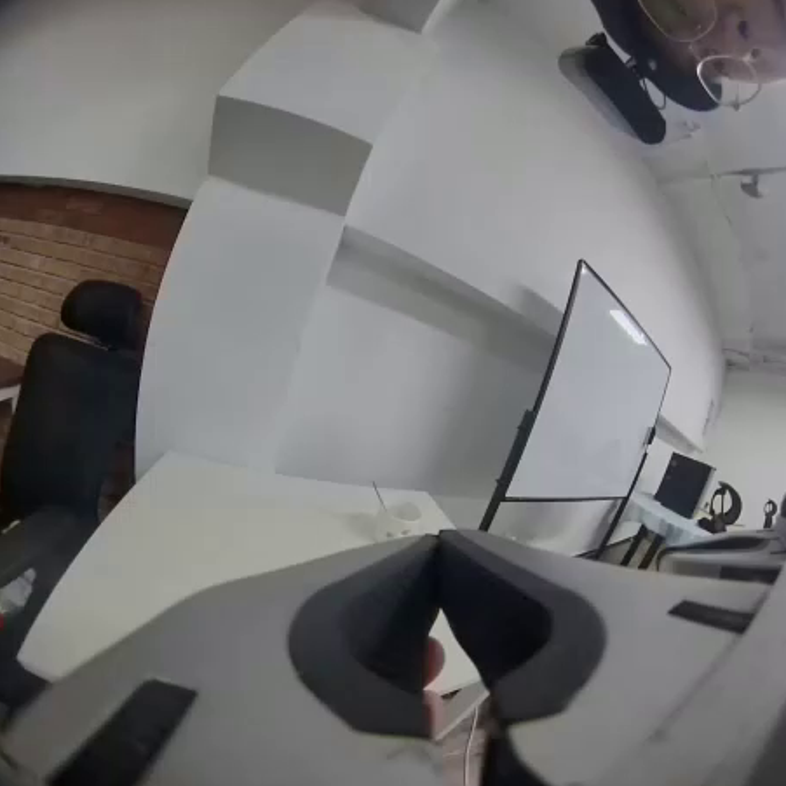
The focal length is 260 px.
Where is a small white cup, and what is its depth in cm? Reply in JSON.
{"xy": [401, 521], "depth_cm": 50.2}
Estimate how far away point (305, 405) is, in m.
0.81
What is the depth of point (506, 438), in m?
1.15
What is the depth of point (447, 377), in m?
0.97
